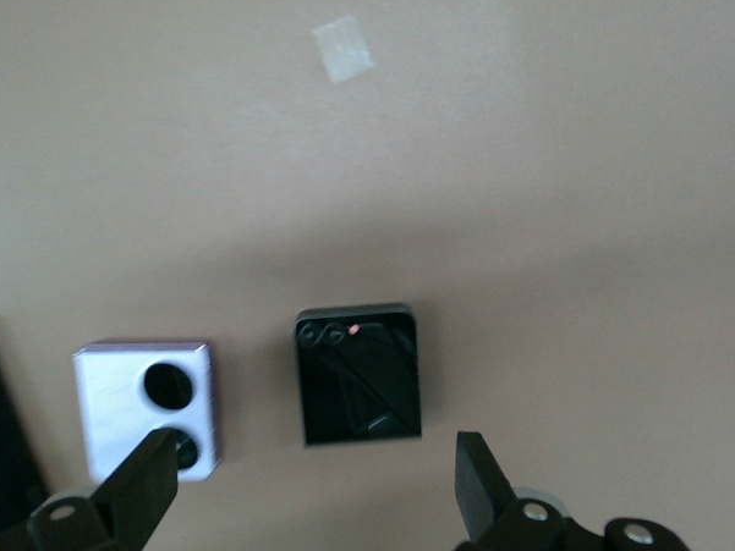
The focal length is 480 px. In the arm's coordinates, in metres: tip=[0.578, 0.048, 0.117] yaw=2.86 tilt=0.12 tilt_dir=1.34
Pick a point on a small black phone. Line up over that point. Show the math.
Small black phone: at (358, 374)
Going straight down, the gripper lands at: (327, 335)
Offset right in the image ≈ 0.017 m
Offset up in the image ≈ -0.023 m
Image right, in the arm's axes = (cos(yaw), sin(yaw)) = (cos(2.86), sin(2.86)) = (-0.961, 0.278)
Image up, in the arm's axes = (-sin(yaw), cos(yaw)) = (-0.278, -0.961)
Move = offset right × image right + offset up × image up = 0.017 × (-0.961, 0.278) + (-0.023) × (-0.278, -0.961) = (-0.010, 0.027) m
Goal = tip + move = (0.578, 0.048) + (-0.010, 0.027) = (0.568, 0.075) m
Distance to move = √((-0.010)² + 0.027²) = 0.029 m
Already lined up (within 0.02 m)? 0.029 ≥ 0.02, so no
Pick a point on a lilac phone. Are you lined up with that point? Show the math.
Lilac phone: at (147, 406)
Going straight down, the gripper lands at: (327, 335)
Offset right in the image ≈ -0.108 m
Offset up in the image ≈ -0.044 m
Image right, in the arm's axes = (cos(yaw), sin(yaw)) = (cos(2.86), sin(2.86)) = (-0.961, 0.278)
Image up, in the arm's axes = (-sin(yaw), cos(yaw)) = (-0.278, -0.961)
Move = offset right × image right + offset up × image up = -0.108 × (-0.961, 0.278) + (-0.044) × (-0.278, -0.961) = (0.116, 0.012) m
Goal = tip + move = (0.578, 0.048) + (0.116, 0.012) = (0.694, 0.060) m
Distance to move = √(0.116² + 0.012²) = 0.117 m
Lined up (within 0.02 m)? 0.117 ≥ 0.02, so no
